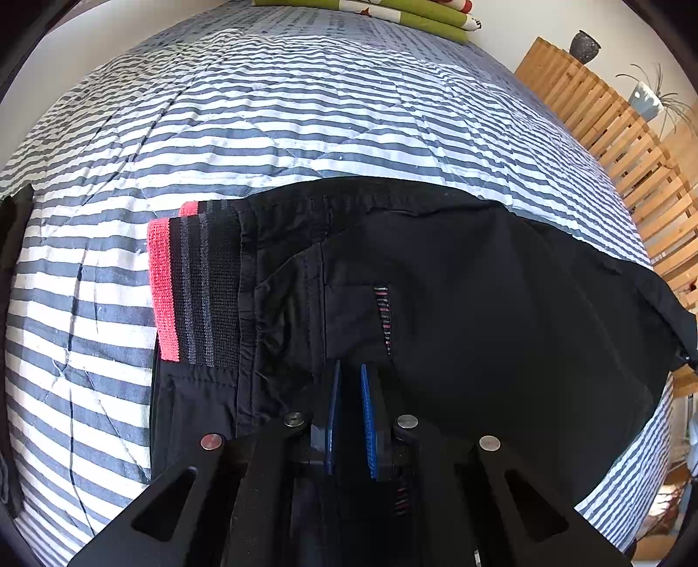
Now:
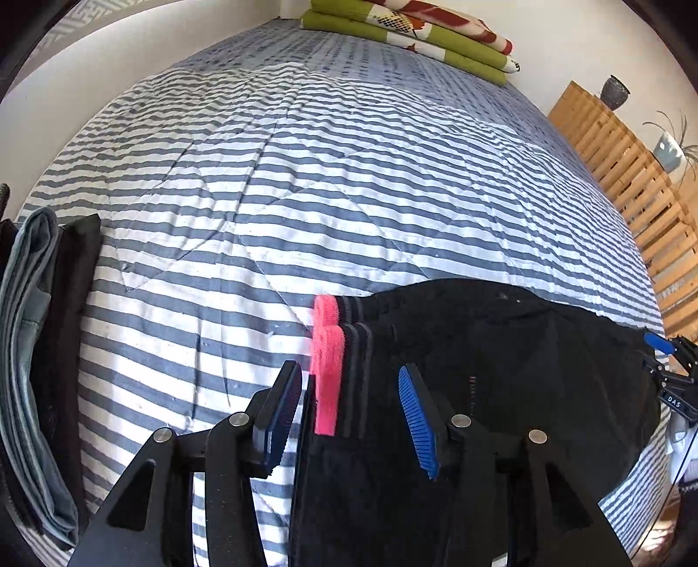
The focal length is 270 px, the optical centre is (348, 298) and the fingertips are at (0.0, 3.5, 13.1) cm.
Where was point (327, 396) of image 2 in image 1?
[161, 309]
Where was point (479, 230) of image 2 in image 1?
[403, 137]
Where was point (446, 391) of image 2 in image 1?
[343, 308]
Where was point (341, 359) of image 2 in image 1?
[168, 257]
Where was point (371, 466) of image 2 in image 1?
[232, 402]
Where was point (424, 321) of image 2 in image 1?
[294, 212]
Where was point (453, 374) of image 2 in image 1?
[352, 285]
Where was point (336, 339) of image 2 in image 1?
[160, 232]
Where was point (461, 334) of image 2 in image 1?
[353, 228]
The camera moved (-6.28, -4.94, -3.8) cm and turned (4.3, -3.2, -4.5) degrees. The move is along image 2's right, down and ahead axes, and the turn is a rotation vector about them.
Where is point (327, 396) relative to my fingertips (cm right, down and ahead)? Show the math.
Same point in image 1: (161, 309)
Lens distortion: too large to triangulate
Depth by eye ≈ 13.8 cm
Right of the camera ≈ -1.1 cm
Down from the camera ≈ 5.3 cm
Offset = (right, down, depth) − fingertips = (-1.1, 5.3, 13.8) − (0.0, 3.5, 13.1) = (-1.1, 1.8, 0.7) cm
Would the fingertips close on that exact spot? no
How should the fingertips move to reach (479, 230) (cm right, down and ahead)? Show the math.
Same point in image 1: (403, 137)
Lens distortion: too large to triangulate
Depth by eye ≈ 24.3 cm
Right of the camera ≈ 13.2 cm
Down from the camera ≈ -6.9 cm
Offset = (right, down, depth) − fingertips = (13.2, -6.9, 24.3) − (0.0, 3.5, 13.1) = (13.2, -10.4, 11.2) cm
Would the fingertips close on that exact spot? no
